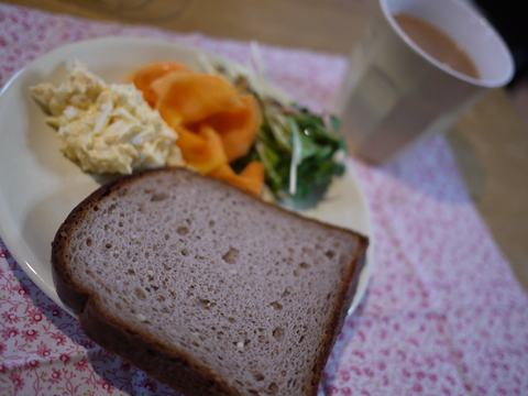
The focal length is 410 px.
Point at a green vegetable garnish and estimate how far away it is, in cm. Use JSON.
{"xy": [289, 142], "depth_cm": 21.5}
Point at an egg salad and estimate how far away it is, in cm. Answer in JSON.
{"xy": [107, 124], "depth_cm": 17.1}
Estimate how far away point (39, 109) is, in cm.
17.1
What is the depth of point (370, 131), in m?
0.252
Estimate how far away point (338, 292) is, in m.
0.178
